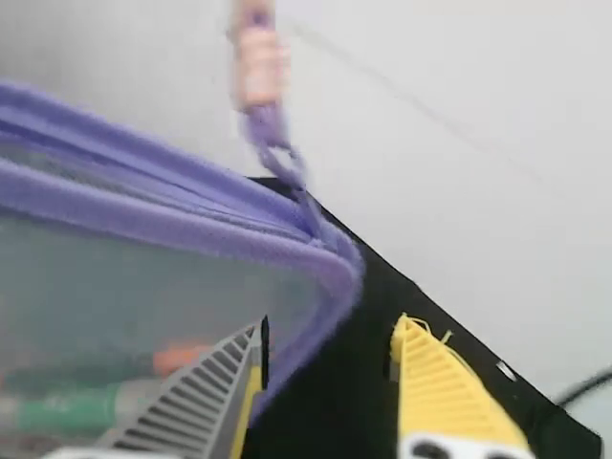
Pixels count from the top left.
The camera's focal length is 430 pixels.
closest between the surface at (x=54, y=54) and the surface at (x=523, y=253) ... The surface at (x=523, y=253)
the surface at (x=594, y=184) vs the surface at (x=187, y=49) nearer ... The surface at (x=594, y=184)
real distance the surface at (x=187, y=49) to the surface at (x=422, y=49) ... 56 centimeters
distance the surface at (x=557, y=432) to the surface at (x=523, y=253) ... 22 centimeters
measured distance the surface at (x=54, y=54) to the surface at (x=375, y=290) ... 127 centimeters
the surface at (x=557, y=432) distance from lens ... 49 centimeters
